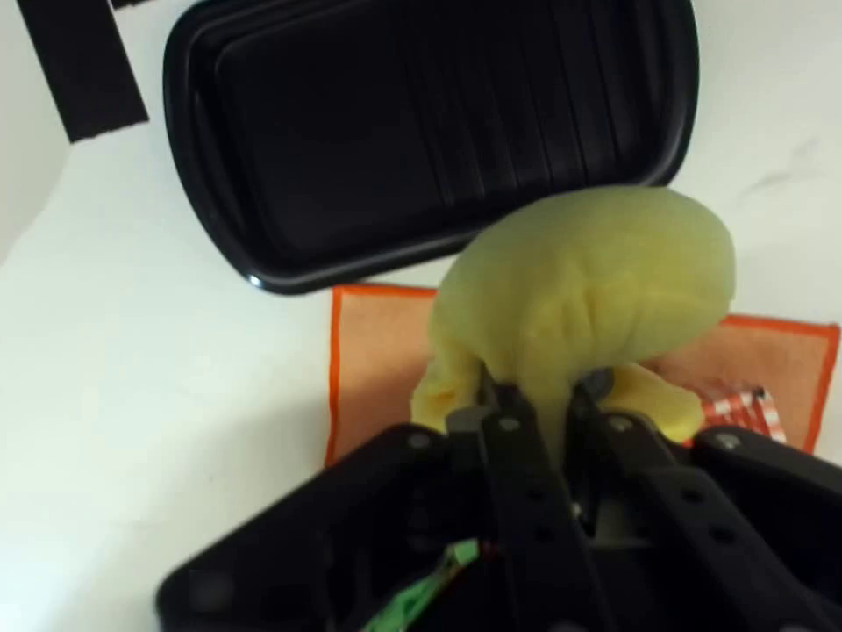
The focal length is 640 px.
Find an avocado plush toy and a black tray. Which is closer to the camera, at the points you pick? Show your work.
Avocado plush toy: at (588, 283), depth ≈ 14.5 cm
Black tray: at (378, 119), depth ≈ 33.9 cm
Compare the depths: 14.5 < 33.9
Closer: avocado plush toy
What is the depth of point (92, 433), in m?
0.416
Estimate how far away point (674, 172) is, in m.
0.310
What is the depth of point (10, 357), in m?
0.406
